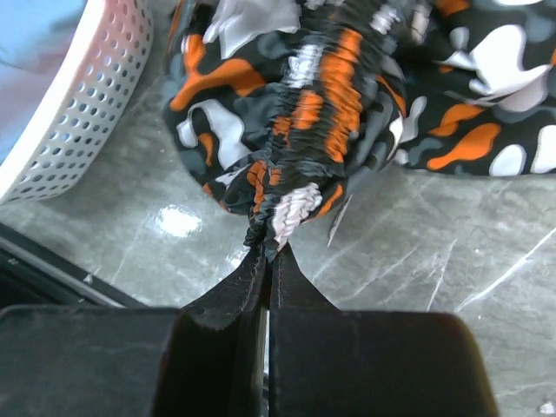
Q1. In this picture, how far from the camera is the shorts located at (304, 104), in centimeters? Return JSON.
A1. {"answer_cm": 11.6}

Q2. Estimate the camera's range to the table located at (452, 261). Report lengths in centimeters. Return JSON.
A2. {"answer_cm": 23.2}

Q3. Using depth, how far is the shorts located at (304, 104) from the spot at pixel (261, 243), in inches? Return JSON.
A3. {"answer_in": 2.0}

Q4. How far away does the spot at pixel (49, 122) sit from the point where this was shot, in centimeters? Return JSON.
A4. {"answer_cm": 19.1}

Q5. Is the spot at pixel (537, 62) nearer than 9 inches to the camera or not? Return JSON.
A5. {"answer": true}

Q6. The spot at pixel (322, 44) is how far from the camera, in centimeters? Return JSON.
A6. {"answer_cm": 11.7}

